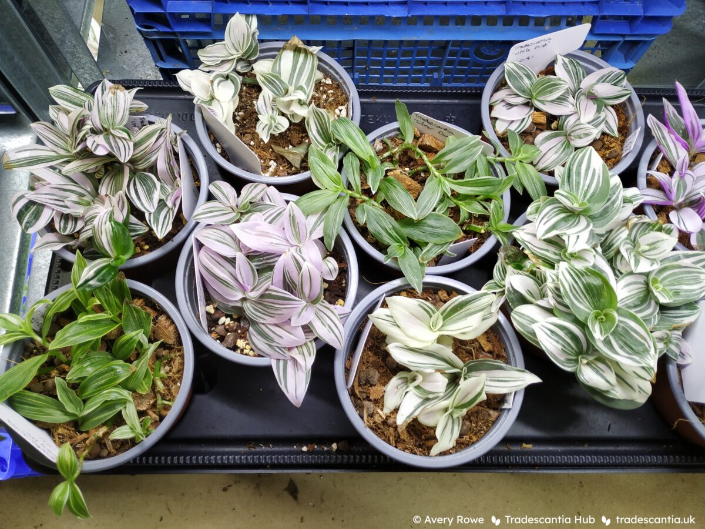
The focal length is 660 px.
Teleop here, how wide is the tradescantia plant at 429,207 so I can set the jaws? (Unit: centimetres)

16.4

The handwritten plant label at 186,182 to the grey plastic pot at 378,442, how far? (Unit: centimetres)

21.4

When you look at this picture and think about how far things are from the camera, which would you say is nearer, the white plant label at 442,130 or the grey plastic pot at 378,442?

grey plastic pot

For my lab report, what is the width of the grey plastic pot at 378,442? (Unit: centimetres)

12.3

